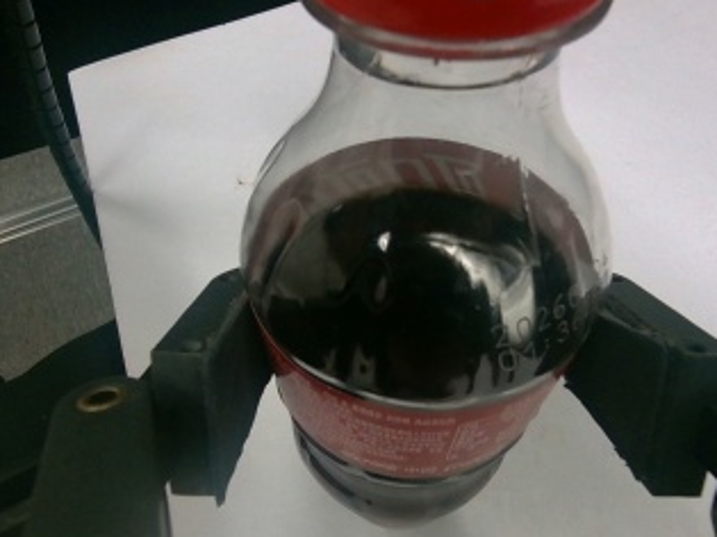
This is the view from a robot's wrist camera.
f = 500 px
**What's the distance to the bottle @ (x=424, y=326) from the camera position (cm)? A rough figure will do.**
about 7 centimetres

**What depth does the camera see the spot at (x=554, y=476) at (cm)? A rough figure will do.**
about 17 centimetres

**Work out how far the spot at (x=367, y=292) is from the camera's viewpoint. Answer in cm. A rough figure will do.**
about 7 centimetres

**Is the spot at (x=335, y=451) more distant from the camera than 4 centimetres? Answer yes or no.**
yes

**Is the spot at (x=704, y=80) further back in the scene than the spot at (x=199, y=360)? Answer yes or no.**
yes

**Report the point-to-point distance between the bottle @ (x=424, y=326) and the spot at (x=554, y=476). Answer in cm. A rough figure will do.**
about 14 centimetres

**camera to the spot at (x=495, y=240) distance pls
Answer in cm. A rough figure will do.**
about 7 centimetres

